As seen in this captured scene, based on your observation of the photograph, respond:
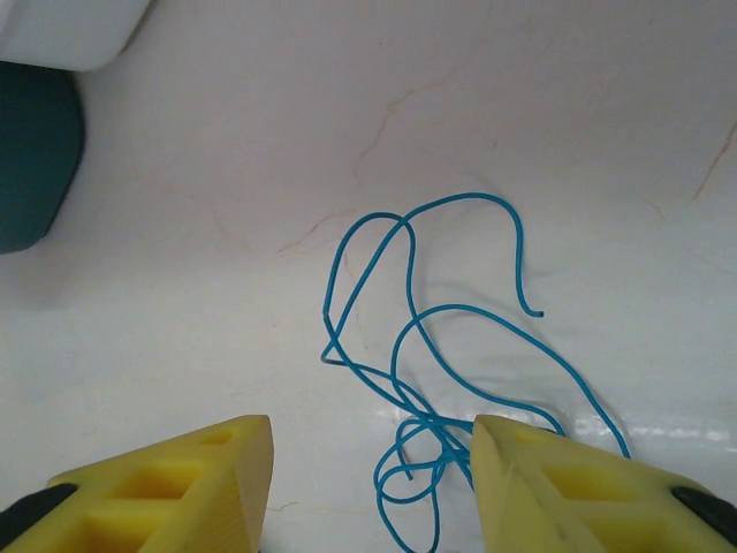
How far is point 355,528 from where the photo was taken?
217 mm

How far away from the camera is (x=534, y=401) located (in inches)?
6.38

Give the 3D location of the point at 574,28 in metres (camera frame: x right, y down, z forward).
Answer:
(0.063, -0.075, 0.135)

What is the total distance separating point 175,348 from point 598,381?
221 mm

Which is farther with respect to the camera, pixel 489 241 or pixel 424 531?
pixel 424 531

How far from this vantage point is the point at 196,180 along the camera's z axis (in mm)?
229

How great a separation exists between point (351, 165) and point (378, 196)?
1.7cm

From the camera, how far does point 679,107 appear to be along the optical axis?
0.414ft

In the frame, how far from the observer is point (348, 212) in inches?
7.38

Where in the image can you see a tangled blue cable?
(403, 334)

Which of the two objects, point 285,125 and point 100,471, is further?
point 285,125

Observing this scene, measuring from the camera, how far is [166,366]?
27.2 cm

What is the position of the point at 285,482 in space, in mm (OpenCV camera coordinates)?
(-43, 108, 237)

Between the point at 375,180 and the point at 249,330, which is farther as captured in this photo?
the point at 249,330

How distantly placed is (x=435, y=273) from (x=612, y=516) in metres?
0.119

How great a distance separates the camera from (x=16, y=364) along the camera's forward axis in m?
0.380

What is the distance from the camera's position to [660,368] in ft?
0.460

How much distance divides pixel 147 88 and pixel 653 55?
0.741ft
